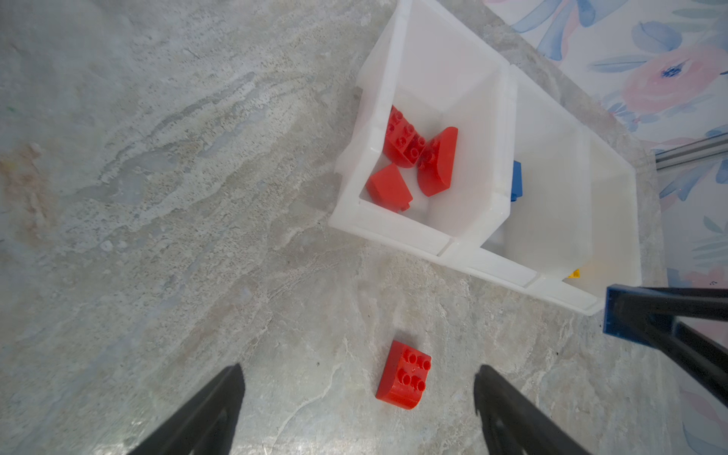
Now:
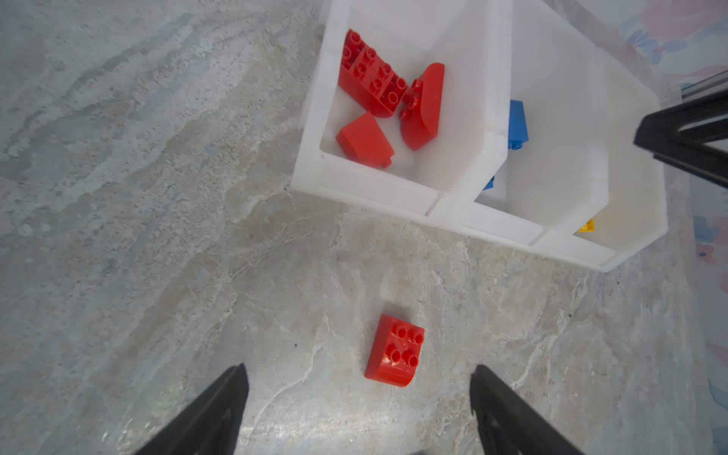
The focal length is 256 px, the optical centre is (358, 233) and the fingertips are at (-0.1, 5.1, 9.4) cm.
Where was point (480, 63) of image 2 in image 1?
[489, 135]
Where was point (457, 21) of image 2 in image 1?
[470, 94]
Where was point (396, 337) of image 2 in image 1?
[407, 362]
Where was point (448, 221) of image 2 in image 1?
[455, 261]
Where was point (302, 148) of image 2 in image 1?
[344, 194]
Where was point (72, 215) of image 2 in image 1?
[145, 235]
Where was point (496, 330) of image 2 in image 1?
[492, 362]
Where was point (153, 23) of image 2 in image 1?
[224, 79]
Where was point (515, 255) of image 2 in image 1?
[510, 295]
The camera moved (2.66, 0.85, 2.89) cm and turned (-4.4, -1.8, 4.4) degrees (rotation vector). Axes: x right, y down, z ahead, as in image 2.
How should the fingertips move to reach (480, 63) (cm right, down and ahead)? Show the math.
In image 1: (489, 135)
Lens distortion: small, but non-square pixels can throw off triangulation
Depth by eye ≈ 18.4 cm
Right of the camera ≈ 8.8 cm
Down from the camera ≈ -11.4 cm
From the fingertips = (right, down, depth) - fingertips = (8.8, -11.4, 18.4) - (-0.1, 5.1, 9.4) = (8.9, -16.5, 9.0) cm
Is that point where the fingertips would close? no
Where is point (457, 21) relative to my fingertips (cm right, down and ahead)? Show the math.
In image 1: (470, 94)
Lens distortion: small
Without the rotation = (470, 94) rotated by (4.4, 1.8, -4.4) degrees = (473, 56)
Disparity in y = 56 - 21 = 35 px
Pixels from centre = 56 - 233 = -177 px
Depth = (focal length · move down - pixels from centre · move ahead) / disparity = (256 · 0.85 - (-177) · 2.89) / 35 = (217.6 - (-511.53)) / 35 = 729.13 / 35 = 20.8 cm
Right of the camera ≈ 8.1 cm
Down from the camera ≈ -16.2 cm
From the fingertips = (right, down, depth) - fingertips = (8.1, -16.2, 20.8) - (-0.1, 5.1, 9.4) = (8.2, -21.3, 11.4) cm
Is that point where the fingertips would close? no
